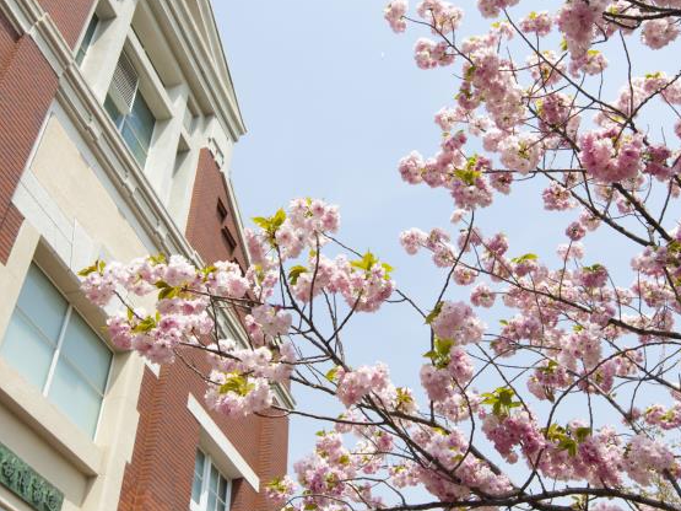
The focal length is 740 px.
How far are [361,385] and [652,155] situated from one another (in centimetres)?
294

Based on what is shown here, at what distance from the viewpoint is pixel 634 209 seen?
609 cm

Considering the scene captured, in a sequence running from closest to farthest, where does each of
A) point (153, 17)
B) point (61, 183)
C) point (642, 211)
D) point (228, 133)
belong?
point (642, 211) < point (61, 183) < point (153, 17) < point (228, 133)

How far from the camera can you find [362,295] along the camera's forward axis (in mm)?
5656

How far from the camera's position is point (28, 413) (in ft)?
26.8

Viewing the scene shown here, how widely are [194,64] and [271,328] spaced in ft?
35.4

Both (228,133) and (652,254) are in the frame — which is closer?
(652,254)

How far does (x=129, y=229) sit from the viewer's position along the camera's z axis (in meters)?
11.4

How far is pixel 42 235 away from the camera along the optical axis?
351 inches

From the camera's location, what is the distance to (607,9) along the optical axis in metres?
4.91

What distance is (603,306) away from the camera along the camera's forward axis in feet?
22.2

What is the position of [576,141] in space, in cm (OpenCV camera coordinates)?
(191, -92, 594)

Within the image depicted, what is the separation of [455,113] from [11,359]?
18.2ft

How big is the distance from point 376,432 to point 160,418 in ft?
18.0

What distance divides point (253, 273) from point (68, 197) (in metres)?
4.91

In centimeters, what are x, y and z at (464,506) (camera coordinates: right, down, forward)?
(74, 148, 448)

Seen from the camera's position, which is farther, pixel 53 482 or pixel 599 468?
pixel 53 482

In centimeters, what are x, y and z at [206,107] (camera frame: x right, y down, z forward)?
(-286, -320, 1590)

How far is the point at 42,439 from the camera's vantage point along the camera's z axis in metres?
8.66

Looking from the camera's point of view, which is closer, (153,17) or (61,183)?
(61,183)

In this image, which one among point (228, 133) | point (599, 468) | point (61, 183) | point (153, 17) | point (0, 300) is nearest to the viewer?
point (599, 468)

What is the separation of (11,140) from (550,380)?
6.55 m

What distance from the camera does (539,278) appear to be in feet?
22.7
